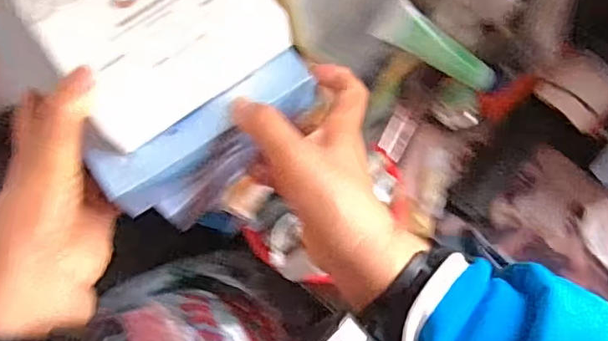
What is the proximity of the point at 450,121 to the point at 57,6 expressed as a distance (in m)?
0.439

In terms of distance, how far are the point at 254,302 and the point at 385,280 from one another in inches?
17.62

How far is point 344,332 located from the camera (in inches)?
10.18

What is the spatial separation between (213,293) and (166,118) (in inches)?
16.36

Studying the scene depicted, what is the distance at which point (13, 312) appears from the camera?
0.264 m

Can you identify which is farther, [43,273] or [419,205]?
[419,205]

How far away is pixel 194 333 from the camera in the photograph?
0.555m

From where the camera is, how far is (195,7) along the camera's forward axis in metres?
0.293

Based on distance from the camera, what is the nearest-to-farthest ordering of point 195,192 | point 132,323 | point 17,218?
1. point 17,218
2. point 195,192
3. point 132,323

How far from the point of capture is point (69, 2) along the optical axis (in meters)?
0.298

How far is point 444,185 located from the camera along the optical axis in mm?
596

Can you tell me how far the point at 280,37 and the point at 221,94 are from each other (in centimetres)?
4.8

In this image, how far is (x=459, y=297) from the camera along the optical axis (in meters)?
0.254

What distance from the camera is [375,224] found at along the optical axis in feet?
0.905

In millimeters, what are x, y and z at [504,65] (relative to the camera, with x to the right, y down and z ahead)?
(227, -118, 586)

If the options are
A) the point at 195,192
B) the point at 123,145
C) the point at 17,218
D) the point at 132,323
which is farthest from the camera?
the point at 132,323

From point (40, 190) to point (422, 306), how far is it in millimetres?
196

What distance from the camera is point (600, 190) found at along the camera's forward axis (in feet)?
1.863

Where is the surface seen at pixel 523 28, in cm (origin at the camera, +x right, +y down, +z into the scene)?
(24.1, -15.4, 56.8)

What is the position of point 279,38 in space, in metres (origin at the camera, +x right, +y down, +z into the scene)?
(-0.013, -0.076, 0.313)

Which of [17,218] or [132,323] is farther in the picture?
[132,323]

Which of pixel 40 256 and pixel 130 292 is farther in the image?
pixel 130 292
